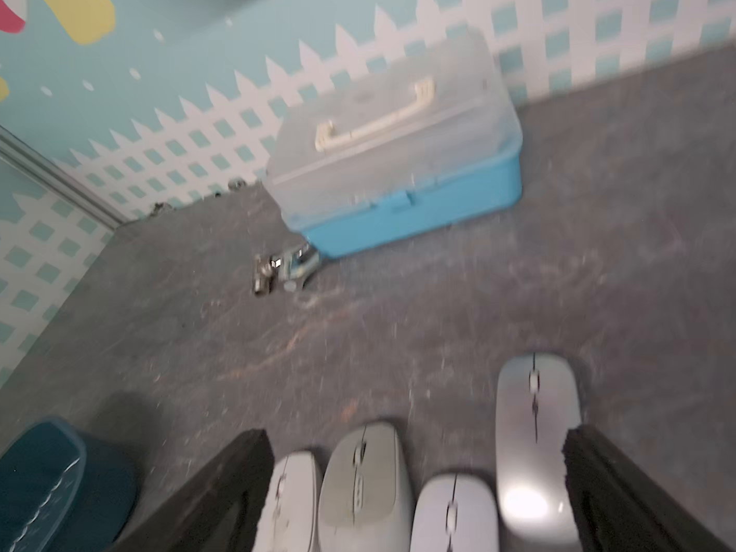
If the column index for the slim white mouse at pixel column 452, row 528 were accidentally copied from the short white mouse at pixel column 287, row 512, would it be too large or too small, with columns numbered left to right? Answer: Too small
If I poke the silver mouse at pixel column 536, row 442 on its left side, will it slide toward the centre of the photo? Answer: No
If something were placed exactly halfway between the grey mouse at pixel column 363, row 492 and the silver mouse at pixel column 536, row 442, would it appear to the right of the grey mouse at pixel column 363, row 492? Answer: Yes
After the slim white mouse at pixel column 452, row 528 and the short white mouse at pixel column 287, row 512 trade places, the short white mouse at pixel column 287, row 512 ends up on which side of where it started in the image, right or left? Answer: Right
